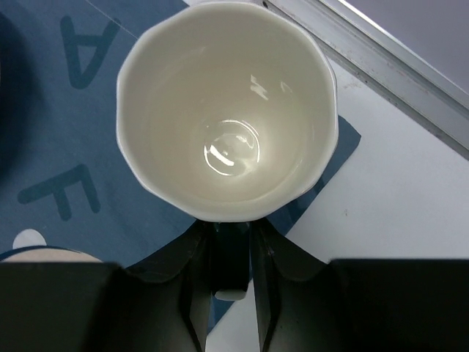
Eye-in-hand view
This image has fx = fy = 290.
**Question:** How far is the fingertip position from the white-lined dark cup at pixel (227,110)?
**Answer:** around 5.3 centimetres

